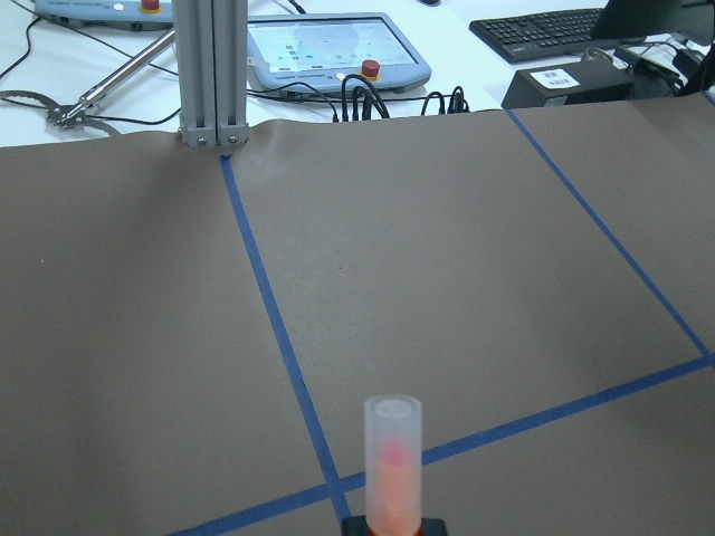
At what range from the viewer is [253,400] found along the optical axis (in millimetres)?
390

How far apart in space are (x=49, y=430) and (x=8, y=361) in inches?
2.57

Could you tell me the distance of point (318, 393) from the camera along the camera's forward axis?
40.3 centimetres

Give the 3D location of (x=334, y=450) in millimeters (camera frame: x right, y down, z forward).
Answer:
(-17, 131, 378)

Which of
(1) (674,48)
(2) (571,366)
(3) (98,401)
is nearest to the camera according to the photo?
(3) (98,401)

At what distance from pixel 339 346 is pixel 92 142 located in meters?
0.330

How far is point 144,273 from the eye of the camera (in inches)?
17.31

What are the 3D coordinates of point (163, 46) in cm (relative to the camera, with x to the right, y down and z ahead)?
(-29.5, -34.1, 78.8)

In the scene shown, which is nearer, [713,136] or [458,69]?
[713,136]

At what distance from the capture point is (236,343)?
416mm

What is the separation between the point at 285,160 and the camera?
1.848 ft

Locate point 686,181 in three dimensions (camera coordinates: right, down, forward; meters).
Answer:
(0.441, -0.119, 0.693)

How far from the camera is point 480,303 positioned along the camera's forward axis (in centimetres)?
49.3

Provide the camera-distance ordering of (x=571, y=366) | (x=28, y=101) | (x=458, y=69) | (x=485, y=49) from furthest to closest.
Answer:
(x=485, y=49)
(x=458, y=69)
(x=28, y=101)
(x=571, y=366)

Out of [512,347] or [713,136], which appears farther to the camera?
[713,136]

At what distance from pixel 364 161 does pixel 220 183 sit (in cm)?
16.5

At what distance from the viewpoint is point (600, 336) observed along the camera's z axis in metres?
0.496

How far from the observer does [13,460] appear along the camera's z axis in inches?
13.10

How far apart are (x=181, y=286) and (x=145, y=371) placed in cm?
8.1

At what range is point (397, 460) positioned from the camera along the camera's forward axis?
151 mm

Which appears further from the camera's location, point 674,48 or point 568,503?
point 674,48

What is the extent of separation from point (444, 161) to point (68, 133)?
0.484 m

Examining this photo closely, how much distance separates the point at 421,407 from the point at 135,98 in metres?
0.607
